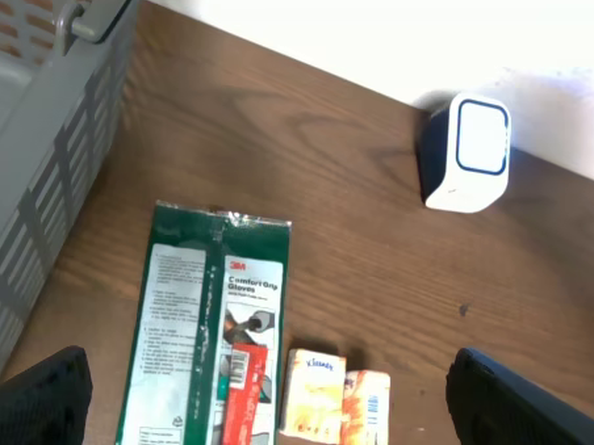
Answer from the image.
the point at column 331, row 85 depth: 561 millimeters
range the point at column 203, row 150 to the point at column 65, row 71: 238 millimeters
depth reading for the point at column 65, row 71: 224 millimeters
